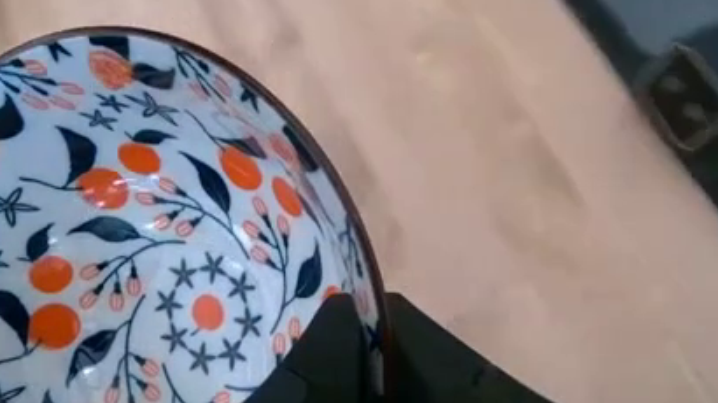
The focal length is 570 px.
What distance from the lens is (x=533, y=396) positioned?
6.7 cm

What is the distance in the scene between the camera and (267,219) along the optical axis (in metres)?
0.145

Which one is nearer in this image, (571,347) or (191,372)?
(191,372)

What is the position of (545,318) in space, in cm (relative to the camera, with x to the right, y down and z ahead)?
(9.3, 5.9, 29.0)

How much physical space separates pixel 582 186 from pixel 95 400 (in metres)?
0.260

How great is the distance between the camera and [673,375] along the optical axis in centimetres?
27.7

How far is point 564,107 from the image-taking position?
331 mm

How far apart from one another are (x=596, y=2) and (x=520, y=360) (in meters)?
0.217

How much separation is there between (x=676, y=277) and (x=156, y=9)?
0.347 metres

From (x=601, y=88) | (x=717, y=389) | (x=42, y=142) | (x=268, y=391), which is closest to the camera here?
(x=268, y=391)

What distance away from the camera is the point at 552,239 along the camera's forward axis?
0.304 metres

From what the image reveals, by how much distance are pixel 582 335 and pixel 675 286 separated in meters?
0.053

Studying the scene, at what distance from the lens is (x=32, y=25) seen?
0.376 m

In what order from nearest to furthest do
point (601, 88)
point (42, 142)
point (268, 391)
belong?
point (268, 391) < point (42, 142) < point (601, 88)

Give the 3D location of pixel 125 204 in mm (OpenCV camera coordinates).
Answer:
(-67, 1, 157)

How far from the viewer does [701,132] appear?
0.946 ft

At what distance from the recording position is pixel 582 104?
33.1 cm

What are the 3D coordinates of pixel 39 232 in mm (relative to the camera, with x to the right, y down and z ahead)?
(-91, 9, 155)

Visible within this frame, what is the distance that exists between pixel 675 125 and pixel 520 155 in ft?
0.249

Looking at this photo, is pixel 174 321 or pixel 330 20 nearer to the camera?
pixel 174 321

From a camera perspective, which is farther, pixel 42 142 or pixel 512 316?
pixel 512 316

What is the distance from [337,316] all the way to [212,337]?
0.073m

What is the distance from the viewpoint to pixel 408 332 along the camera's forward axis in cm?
8.6
